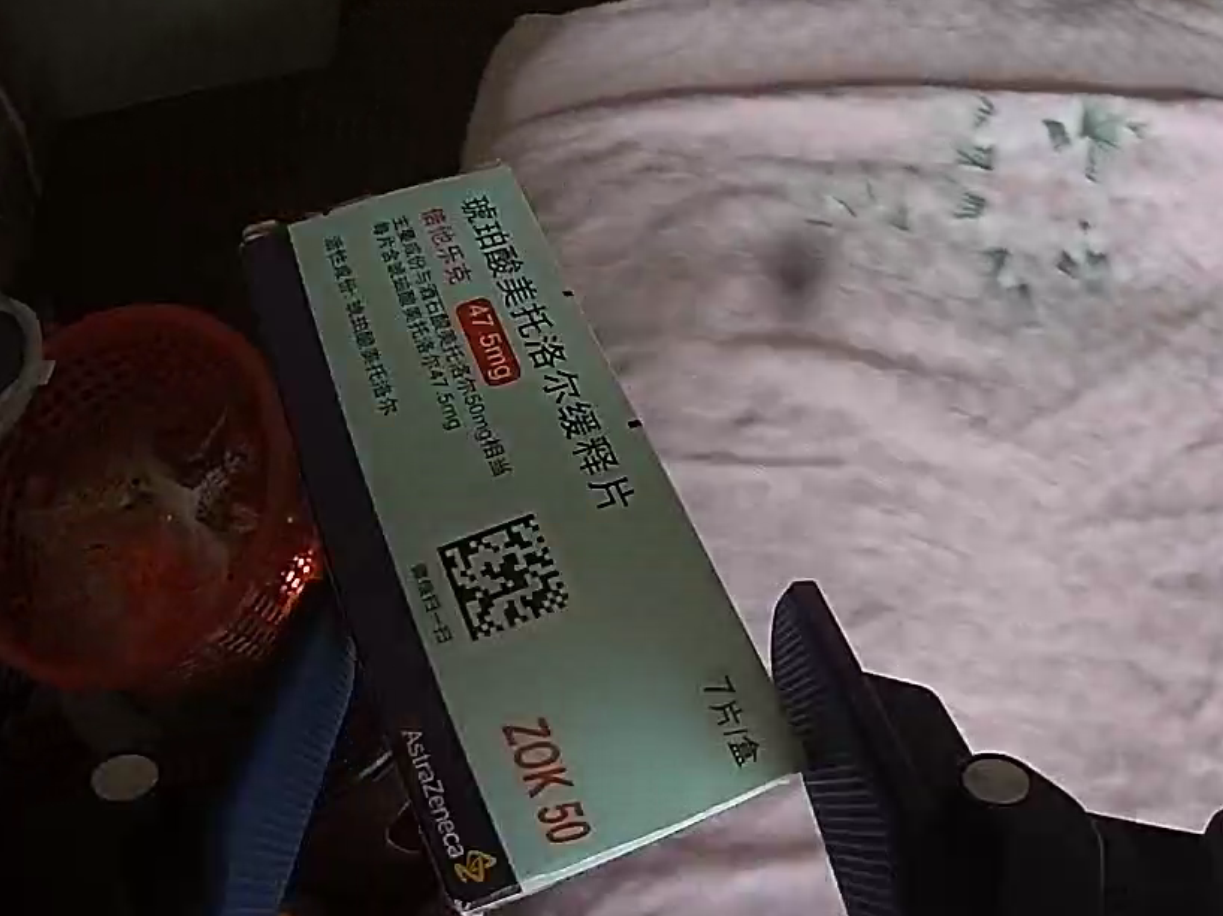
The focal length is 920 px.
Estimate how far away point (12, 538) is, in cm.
42.3
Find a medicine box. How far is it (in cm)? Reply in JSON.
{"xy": [510, 519], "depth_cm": 11.0}
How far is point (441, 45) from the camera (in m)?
1.364
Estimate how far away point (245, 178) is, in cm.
125.0
